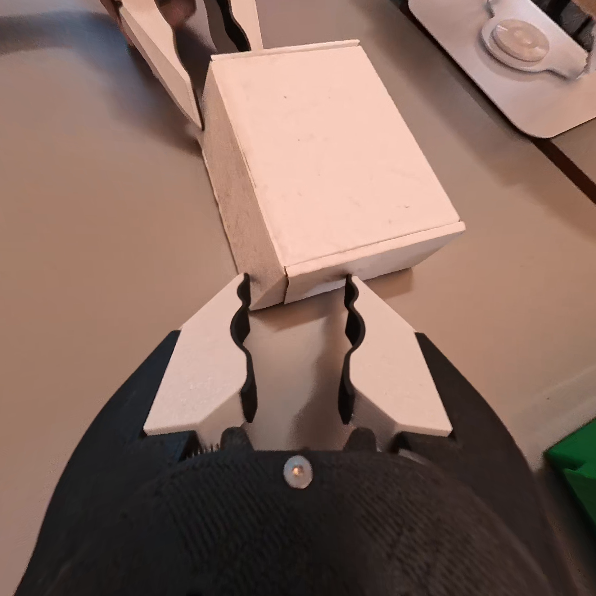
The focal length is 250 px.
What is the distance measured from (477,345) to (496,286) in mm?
52

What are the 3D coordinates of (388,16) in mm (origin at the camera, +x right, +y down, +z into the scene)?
(100, -310, 276)

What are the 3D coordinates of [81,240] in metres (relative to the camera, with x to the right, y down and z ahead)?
(-0.145, -0.038, 0.167)

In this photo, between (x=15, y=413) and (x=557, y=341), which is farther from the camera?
(x=557, y=341)

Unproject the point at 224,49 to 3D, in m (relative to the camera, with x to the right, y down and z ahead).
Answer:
(-0.060, -0.202, 0.203)

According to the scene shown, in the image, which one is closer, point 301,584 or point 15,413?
point 301,584

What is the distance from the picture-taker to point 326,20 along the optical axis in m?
0.262

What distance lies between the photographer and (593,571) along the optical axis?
0.145 m

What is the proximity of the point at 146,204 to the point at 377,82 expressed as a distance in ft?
0.587

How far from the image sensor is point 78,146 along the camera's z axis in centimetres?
18.7

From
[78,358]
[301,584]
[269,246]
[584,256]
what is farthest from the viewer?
[584,256]

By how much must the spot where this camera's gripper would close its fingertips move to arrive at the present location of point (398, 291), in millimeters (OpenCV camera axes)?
(73, 10, 30)

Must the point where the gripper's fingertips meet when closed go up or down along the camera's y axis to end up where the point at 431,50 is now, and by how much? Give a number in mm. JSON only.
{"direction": "up", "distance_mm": 250}

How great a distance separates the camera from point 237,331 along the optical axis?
9.9 centimetres

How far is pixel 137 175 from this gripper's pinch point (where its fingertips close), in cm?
14.6

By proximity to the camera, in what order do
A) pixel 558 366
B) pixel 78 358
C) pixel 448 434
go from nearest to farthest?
1. pixel 448 434
2. pixel 78 358
3. pixel 558 366

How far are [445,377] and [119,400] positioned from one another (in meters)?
0.091

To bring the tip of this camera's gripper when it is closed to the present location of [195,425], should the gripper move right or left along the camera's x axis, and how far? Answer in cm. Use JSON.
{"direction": "left", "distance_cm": 2.5}

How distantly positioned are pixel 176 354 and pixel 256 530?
0.055 meters

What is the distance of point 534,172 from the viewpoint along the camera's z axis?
0.757 feet

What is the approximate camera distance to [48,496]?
12.7 centimetres

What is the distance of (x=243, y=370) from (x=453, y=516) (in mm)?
56

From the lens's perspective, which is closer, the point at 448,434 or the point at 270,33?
the point at 448,434

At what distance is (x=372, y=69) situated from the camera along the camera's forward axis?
16.9 cm

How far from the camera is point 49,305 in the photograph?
0.153 m

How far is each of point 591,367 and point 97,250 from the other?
356 mm

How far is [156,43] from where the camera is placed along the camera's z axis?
0.151m
